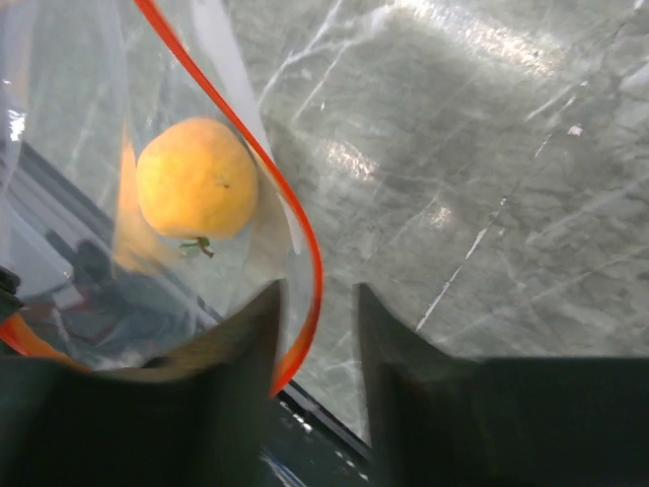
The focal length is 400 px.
Q1. What distance is there between the orange ball @ (196, 178) and pixel (167, 207) (cm)?
A1. 2.6 cm

Q2. What distance is there between pixel (138, 250) and pixel (586, 285) (cm)?
A2. 37.7 cm

Q3. What distance is there between pixel (508, 94) and pixel (121, 269) (cm)?
A3. 39.1 cm

